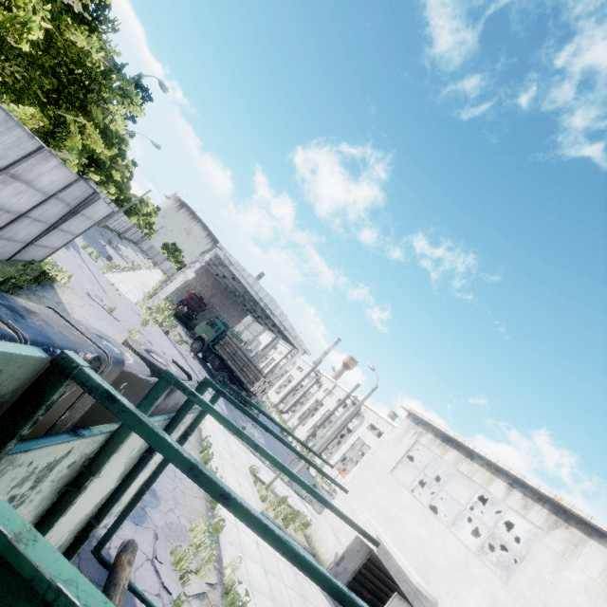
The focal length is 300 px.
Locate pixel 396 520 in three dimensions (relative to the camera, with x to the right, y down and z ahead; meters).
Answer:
(3.88, 9.00, 12.60)

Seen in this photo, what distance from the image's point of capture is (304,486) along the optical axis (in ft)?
9.23

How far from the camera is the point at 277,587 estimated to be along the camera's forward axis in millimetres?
8953

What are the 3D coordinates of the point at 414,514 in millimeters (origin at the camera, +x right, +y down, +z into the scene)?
(4538, 8594, 12359)

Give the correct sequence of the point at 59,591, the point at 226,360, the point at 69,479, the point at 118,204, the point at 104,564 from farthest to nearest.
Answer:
the point at 118,204 → the point at 226,360 → the point at 104,564 → the point at 69,479 → the point at 59,591

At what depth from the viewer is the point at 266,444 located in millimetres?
24328

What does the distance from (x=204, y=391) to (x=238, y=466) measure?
12027mm

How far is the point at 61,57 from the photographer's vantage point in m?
8.21

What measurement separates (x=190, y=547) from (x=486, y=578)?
950 centimetres

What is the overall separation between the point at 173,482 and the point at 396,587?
44.7ft

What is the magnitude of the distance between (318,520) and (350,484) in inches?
88.5

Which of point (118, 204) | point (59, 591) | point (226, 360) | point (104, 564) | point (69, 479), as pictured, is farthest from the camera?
point (118, 204)

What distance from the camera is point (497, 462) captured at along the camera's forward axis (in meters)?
11.7

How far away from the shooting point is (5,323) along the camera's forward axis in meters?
1.74

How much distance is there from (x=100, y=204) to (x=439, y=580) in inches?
724

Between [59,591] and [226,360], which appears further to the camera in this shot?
[226,360]

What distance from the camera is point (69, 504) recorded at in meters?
2.68

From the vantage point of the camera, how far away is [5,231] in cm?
880

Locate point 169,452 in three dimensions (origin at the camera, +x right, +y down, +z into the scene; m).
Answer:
(-0.68, 0.75, 1.53)

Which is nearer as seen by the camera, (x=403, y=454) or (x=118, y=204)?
(x=403, y=454)

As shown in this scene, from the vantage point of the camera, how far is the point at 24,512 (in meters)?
2.34

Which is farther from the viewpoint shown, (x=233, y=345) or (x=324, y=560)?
(x=233, y=345)

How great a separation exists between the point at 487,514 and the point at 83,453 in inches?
995
